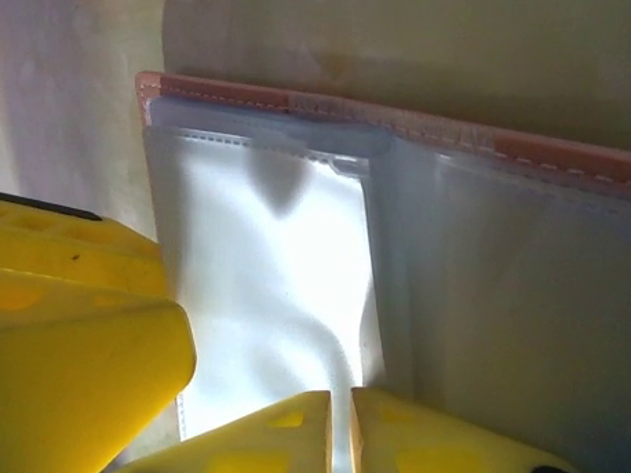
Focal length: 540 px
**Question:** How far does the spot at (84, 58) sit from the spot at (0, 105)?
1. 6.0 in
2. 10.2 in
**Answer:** 1

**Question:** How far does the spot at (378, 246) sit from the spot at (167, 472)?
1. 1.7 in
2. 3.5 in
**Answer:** 1

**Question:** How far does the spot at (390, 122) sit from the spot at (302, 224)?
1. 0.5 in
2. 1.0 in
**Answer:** 2

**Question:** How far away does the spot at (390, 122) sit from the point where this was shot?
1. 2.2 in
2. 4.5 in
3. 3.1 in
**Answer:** 3

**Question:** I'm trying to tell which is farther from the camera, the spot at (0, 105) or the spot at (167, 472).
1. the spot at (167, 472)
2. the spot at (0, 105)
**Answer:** 2

